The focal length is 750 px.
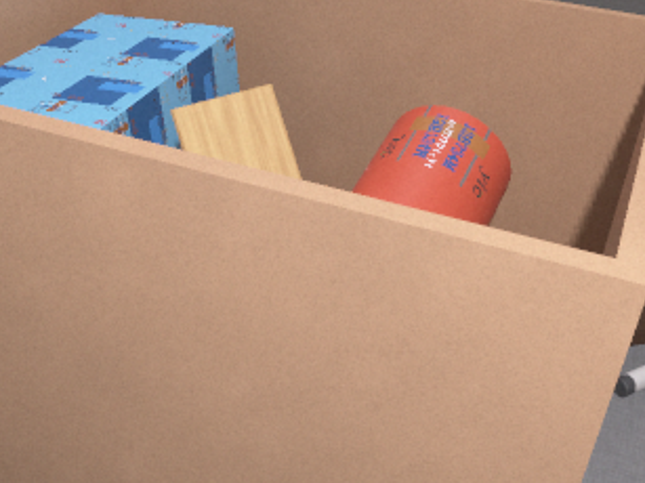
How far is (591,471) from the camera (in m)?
0.420

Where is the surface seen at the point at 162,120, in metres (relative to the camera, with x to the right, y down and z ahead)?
(-0.089, -0.067, 0.432)

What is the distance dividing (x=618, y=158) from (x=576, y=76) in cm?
5.9

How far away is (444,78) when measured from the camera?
1.632ft

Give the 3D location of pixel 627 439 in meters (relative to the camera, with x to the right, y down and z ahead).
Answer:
(0.189, 0.123, 0.443)

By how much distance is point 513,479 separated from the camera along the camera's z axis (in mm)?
246

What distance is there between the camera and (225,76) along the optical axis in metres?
0.502

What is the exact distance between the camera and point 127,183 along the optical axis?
0.257 meters

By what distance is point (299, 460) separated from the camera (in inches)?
11.35

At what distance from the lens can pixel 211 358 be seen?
0.281 m

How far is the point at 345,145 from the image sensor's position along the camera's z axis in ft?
1.814

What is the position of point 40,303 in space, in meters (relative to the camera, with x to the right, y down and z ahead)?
(-0.113, 0.025, 0.308)

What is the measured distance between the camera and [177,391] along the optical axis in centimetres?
29.9
